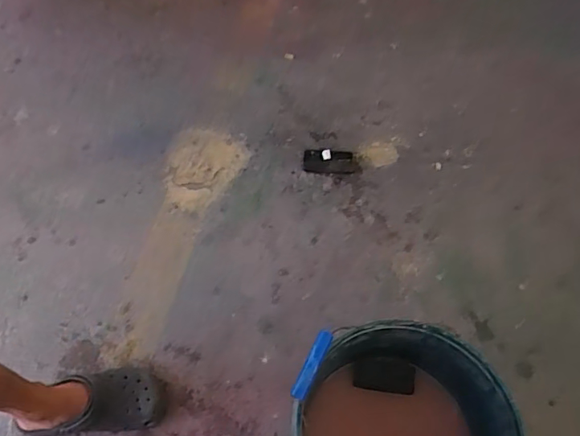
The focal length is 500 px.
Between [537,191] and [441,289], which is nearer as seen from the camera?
[441,289]

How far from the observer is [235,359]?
3.422ft

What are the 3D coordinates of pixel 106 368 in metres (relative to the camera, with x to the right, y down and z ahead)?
(-0.377, 0.308, 1.033)

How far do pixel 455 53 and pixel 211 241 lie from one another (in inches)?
35.83

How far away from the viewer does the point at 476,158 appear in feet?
4.576

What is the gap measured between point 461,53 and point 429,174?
0.412m

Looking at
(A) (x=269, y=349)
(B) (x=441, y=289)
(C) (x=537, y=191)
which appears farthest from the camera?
(C) (x=537, y=191)

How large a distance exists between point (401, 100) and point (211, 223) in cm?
66.4

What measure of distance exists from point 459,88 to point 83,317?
117.7 cm

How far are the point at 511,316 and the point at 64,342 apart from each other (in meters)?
0.980

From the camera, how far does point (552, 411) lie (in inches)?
41.43

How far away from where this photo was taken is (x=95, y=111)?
137.6 cm

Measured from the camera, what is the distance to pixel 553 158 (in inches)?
55.08

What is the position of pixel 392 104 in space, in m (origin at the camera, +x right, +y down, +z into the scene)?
(0.293, -0.325, 1.439)

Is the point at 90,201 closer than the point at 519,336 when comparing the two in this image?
No

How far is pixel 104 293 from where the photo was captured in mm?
1121

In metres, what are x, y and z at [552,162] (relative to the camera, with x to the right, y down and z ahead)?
(0.727, -0.152, 1.393)

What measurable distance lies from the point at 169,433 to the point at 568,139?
127.4 cm

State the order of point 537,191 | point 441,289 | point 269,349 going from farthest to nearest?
1. point 537,191
2. point 441,289
3. point 269,349

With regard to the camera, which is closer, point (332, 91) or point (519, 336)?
point (519, 336)

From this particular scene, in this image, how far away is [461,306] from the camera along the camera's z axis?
1139 millimetres

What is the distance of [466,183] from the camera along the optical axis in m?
1.348

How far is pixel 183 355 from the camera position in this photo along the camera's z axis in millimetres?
1046
